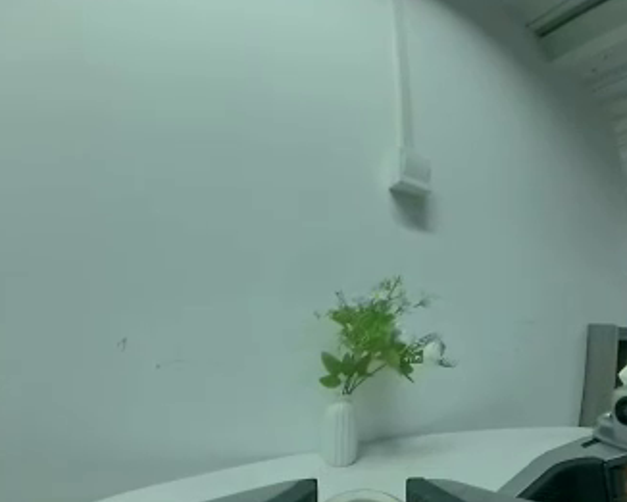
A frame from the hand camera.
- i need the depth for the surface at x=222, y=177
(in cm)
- 55.7 centimeters or so.
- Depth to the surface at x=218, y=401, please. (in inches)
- 17.8 inches, roughly.
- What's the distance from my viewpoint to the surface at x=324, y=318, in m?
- The surface at x=324, y=318 sits about 0.551 meters away.
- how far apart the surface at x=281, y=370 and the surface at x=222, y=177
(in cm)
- That's roughly 37.0 centimeters.
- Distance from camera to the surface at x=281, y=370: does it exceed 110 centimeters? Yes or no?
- no
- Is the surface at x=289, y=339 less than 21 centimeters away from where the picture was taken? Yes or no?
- no
